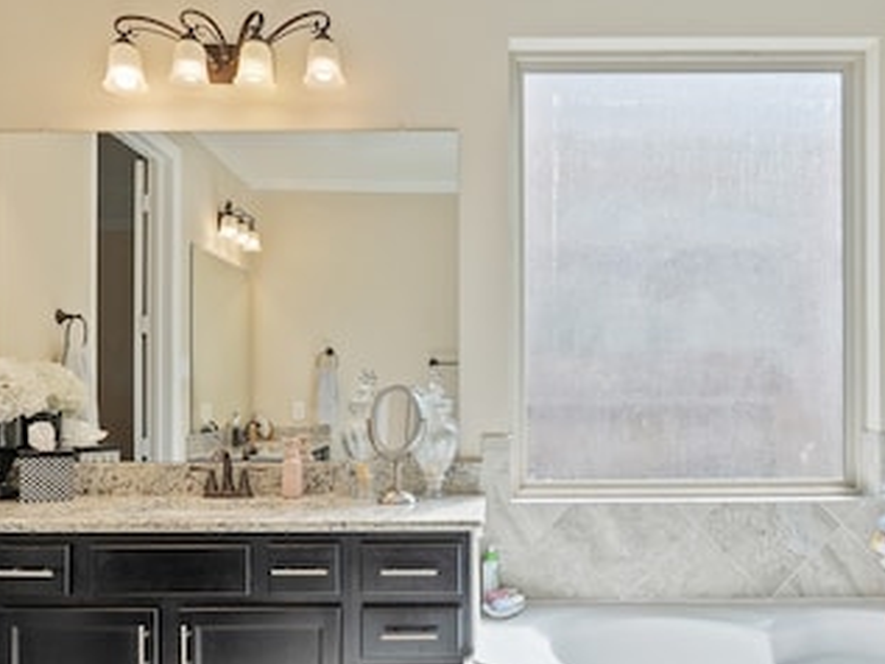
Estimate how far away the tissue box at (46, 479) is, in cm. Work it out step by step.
Edge pixels: (14, 476), (78, 477)
Real size: about 19.5 cm
Apparent size = sqrt((78 - 14)^2 + (477 - 476)^2) = 64 px
Focal length: about 790 px
Depth = focal length * real size / apparent size = 790 * 19.5 / 64 = 240.7 cm
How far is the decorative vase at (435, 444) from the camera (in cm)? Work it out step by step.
Edge pixels: (438, 379), (431, 497)
Real size: about 37.2 cm
Apparent size = sqrt((438 - 431)^2 + (497 - 379)^2) = 118 px
Depth = focal length * real size / apparent size = 790 * 37.2 / 118 = 249.1 cm
